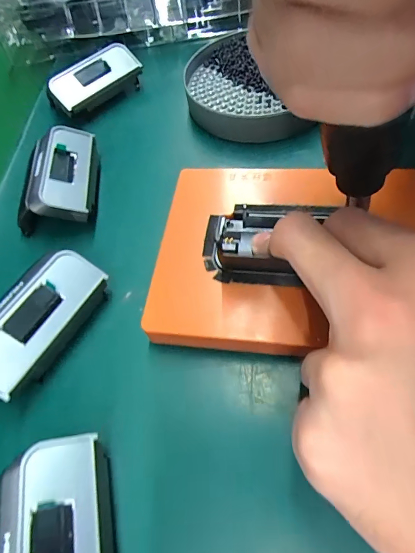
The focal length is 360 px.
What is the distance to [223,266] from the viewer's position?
0.18 meters

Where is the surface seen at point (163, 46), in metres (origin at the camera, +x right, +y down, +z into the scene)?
(-0.042, -0.218, 0.342)

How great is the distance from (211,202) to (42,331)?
11.4 cm

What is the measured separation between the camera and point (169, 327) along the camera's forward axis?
0.17 meters

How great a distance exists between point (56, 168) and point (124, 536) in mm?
205

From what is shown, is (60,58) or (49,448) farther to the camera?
(60,58)

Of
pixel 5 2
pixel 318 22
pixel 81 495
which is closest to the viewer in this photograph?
pixel 318 22

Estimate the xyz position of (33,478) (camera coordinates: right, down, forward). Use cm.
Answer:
(-6.6, 7.6, 13.4)

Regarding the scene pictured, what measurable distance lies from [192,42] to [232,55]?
81 mm

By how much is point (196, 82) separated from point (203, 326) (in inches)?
8.37

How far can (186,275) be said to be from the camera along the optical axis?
0.607ft

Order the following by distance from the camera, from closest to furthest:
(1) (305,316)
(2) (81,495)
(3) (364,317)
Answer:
1. (3) (364,317)
2. (2) (81,495)
3. (1) (305,316)

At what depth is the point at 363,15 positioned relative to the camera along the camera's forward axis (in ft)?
0.27

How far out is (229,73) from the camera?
11.16 inches

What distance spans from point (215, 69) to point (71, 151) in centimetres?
13.7

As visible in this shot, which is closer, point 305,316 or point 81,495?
point 81,495

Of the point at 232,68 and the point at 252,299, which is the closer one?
the point at 252,299

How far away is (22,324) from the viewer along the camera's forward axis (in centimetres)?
17.4

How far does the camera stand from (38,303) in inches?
7.04

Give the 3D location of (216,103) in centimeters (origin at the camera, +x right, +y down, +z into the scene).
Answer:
(0.6, -12.9, 26.8)

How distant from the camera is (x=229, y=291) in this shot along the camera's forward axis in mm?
176

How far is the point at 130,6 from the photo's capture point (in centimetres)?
32.3

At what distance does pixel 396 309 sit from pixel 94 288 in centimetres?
14.2
